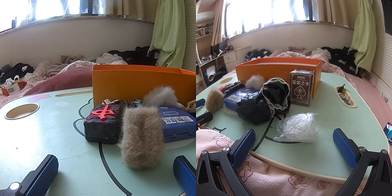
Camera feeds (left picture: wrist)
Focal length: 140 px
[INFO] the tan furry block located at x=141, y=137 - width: 3.4 centimeters
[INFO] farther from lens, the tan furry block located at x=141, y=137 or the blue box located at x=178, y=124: The blue box
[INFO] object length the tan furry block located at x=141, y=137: 5.3 centimeters
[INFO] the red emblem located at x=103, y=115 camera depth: 14.6 centimeters
